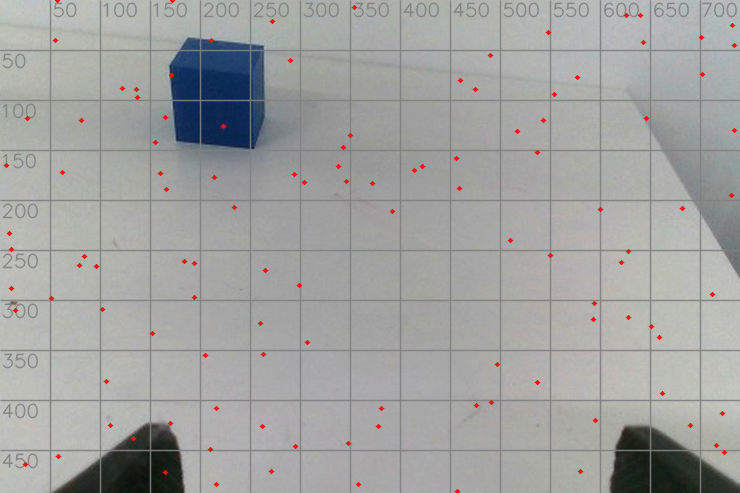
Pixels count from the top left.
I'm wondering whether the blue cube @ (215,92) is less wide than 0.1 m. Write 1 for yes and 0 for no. 1
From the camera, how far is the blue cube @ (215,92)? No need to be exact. 0.45 m
